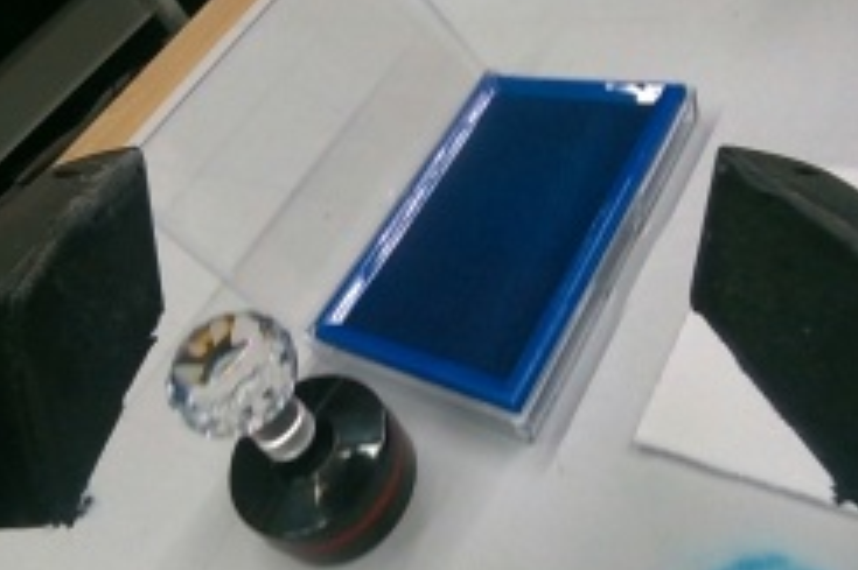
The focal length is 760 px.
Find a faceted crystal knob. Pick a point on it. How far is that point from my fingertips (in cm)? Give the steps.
Where the fingertips would meet: at (423, 212), depth ≈ 10.8 cm
Faceted crystal knob: at (232, 379), depth ≈ 18.2 cm
Ahead = object depth - fingertip depth = 18.2 - 10.8 = 7.4 cm
Right of the fingertips ≈ -4.2 cm
Down from the fingertips ≈ 3.7 cm
Straight-line distance = √(ahead² + right² + down²) = √(7.4² + (-4.2)² + 3.7²) = 9.3 cm
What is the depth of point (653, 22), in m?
0.316
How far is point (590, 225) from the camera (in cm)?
24.1
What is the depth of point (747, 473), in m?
0.188
